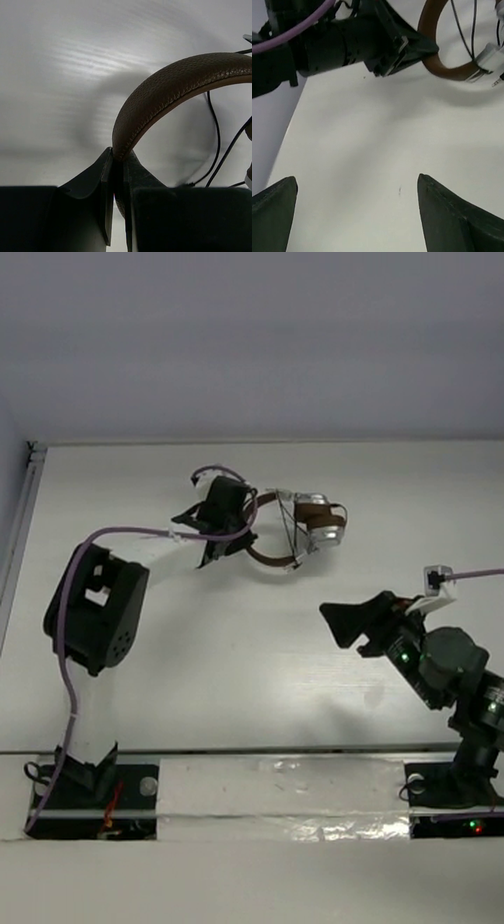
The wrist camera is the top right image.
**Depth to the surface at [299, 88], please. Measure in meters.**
0.859 meters

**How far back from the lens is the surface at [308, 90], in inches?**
30.3 inches

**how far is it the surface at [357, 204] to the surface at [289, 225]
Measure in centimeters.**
33.4 centimeters

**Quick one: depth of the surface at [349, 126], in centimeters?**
56.6 centimeters

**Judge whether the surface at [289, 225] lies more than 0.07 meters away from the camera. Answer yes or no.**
yes

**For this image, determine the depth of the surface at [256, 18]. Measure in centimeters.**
77.8 centimeters

